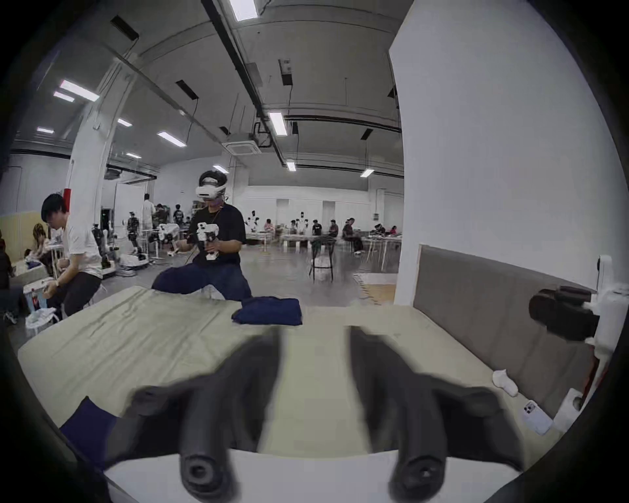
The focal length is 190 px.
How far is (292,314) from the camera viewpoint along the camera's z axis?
0.810m

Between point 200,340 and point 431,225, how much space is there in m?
1.410

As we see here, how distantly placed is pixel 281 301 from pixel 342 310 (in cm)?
33.6

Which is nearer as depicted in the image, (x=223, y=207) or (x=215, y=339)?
(x=215, y=339)

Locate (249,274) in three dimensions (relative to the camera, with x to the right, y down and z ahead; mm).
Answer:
(-1234, 413, 3369)

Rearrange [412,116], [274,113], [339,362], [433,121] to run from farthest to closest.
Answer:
1. [274,113]
2. [412,116]
3. [433,121]
4. [339,362]

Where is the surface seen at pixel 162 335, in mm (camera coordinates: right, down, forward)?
(-610, 334, 529)

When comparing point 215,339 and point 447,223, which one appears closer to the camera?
point 215,339

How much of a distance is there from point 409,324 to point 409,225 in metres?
0.855

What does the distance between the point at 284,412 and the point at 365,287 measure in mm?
2696

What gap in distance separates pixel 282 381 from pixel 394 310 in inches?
29.72

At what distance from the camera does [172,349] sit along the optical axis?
1.567 ft

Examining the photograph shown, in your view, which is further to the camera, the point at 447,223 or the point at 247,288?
the point at 247,288

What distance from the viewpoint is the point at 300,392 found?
1.354 feet

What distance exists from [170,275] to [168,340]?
697 millimetres

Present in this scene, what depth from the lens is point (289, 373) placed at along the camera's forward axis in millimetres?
486

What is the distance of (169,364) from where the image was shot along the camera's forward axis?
402 mm

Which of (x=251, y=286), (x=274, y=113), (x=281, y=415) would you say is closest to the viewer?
(x=281, y=415)

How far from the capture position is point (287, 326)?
766 mm

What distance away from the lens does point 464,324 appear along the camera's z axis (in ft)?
1.937

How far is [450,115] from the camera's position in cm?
73.0

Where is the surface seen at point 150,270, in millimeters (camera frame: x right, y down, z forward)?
(-3248, 355, 2735)

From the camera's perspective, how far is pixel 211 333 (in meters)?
0.633
